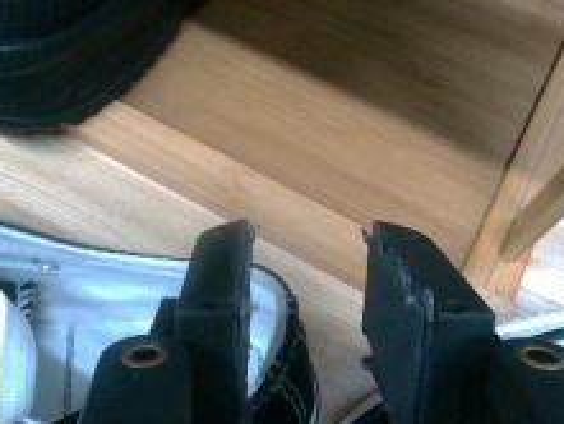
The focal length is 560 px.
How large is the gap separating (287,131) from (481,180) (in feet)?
0.269

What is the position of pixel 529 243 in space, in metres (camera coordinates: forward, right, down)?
(0.197, 0.086, 0.011)

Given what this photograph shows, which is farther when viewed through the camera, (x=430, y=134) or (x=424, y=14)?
(x=424, y=14)

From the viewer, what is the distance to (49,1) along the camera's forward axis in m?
0.189

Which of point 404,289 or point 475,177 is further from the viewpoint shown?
point 475,177

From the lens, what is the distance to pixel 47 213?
0.702ft

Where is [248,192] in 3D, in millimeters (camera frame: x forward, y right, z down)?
(215, -13, -7)

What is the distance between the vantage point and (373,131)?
240 mm

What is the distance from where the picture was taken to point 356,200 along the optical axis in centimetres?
22.2

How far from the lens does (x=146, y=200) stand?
0.719 ft

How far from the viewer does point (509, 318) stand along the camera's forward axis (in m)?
0.199

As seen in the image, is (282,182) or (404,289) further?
(282,182)

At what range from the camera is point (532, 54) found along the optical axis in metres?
0.270

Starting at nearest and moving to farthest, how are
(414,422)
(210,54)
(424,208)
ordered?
(414,422) < (424,208) < (210,54)

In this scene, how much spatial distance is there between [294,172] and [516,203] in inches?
3.46

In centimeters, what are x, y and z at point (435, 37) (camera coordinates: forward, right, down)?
(27.2, 7.2, -8.3)

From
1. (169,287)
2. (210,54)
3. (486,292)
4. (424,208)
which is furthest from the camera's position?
(210,54)

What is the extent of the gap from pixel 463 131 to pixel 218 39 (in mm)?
117

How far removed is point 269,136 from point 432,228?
7.6 centimetres

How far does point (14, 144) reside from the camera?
228mm

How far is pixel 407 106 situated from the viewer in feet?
0.816

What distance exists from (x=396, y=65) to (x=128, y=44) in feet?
0.392

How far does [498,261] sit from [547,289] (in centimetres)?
2.4
